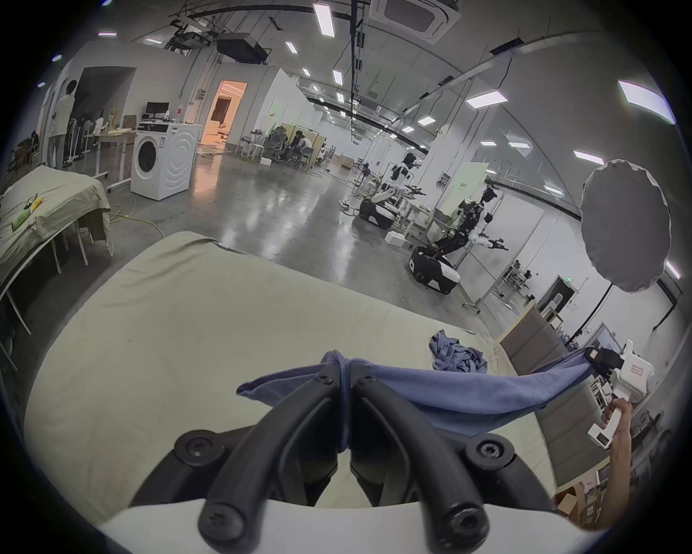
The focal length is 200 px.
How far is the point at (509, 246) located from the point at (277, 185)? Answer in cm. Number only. 407.3
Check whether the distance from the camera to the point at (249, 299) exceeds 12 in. Yes
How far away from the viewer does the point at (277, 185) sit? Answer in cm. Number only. 356.5
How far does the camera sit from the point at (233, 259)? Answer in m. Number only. 0.706
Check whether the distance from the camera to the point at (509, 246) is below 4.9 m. Yes
